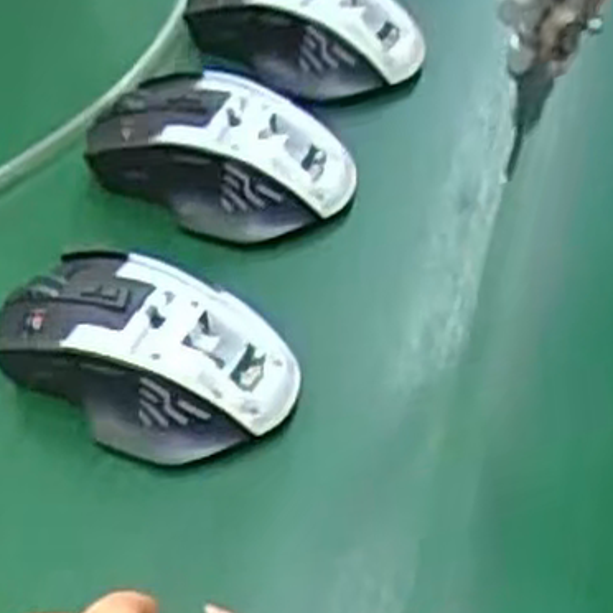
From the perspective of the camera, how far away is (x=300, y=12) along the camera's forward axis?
0.57 metres

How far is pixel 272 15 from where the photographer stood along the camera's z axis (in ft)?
1.88

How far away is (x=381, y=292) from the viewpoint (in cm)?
48.6

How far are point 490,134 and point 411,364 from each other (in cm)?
14.1

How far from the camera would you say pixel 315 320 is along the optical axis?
47.0 cm

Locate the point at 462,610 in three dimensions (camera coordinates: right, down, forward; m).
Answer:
(0.050, 0.099, 0.386)

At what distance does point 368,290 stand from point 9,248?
0.531 ft

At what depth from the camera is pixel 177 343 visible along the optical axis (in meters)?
0.43

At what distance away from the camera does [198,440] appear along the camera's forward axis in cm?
42.5

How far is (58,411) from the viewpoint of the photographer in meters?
0.44

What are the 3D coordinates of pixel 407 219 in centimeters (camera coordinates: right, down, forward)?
(4.3, -3.6, 51.9)

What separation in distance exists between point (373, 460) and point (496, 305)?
0.327 feet

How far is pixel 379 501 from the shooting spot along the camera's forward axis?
1.361 ft

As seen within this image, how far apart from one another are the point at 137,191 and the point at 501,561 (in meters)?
0.23

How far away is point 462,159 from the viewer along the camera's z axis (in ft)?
1.78

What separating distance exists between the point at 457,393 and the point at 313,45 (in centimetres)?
19.7

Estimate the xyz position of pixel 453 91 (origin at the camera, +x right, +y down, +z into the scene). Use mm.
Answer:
(68, -99, 579)

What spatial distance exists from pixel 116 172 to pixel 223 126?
0.169ft
